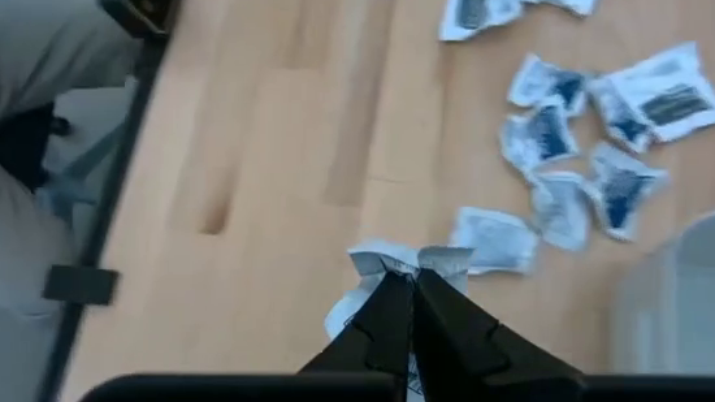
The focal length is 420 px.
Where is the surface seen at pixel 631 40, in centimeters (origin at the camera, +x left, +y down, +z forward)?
(-17.9, -10.5, 27.3)

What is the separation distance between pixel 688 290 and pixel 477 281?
4.42 inches

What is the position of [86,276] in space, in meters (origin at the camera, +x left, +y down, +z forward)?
(0.189, 0.053, 0.294)

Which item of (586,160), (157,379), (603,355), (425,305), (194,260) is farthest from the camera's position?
(194,260)

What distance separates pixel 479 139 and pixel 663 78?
0.386ft

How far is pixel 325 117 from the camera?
0.30 meters

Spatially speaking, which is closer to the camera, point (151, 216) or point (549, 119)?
point (549, 119)

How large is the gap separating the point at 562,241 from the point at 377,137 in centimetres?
13.4

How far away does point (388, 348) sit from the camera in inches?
2.52

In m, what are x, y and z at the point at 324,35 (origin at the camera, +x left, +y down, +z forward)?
(0.025, -0.125, 0.322)

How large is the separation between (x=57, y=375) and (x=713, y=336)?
0.40 m

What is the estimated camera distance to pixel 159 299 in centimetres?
28.7

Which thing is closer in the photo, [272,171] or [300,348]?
[300,348]

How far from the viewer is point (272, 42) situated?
0.33 meters

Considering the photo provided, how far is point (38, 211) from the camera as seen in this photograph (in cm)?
74.4

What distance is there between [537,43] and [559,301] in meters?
0.17

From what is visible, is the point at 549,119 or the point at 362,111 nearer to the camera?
the point at 549,119

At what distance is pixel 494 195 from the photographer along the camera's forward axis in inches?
10.30

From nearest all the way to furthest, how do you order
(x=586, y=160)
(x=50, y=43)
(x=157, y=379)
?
(x=157, y=379) < (x=586, y=160) < (x=50, y=43)

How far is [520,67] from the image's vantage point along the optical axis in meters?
0.28

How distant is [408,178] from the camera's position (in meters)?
0.28

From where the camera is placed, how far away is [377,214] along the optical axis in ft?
0.90

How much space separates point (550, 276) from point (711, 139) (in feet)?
0.42
